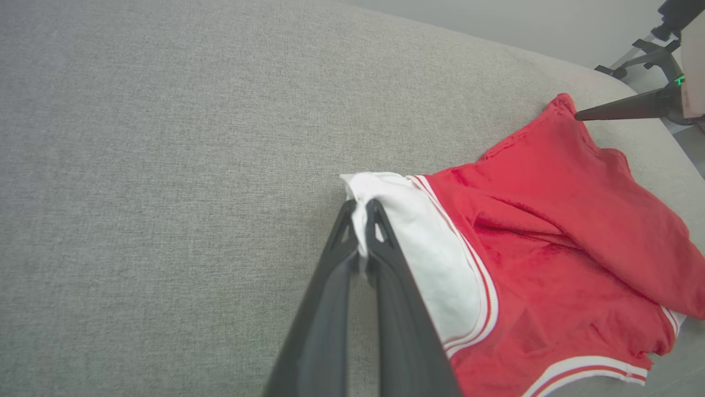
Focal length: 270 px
Comparing how far the spot at (x=341, y=37) and the spot at (x=72, y=357) are from the camera, the nearer is the spot at (x=72, y=357).
Comparing how far the spot at (x=178, y=251) and the spot at (x=437, y=111) are from the camera, the nearer is the spot at (x=178, y=251).
Comparing how far the spot at (x=59, y=58) and the spot at (x=185, y=361) are from the camera, the nearer is the spot at (x=185, y=361).
The spot at (x=185, y=361) lies at a distance from the spot at (x=271, y=350) of about 4 cm.
Along the camera's viewing axis, the spot at (x=271, y=350) is 15 cm out.
A straight line from the spot at (x=437, y=111) to the spot at (x=72, y=357) would be 31 cm long.
The vector from the spot at (x=341, y=37) to the spot at (x=178, y=251) has a length of 25 cm.
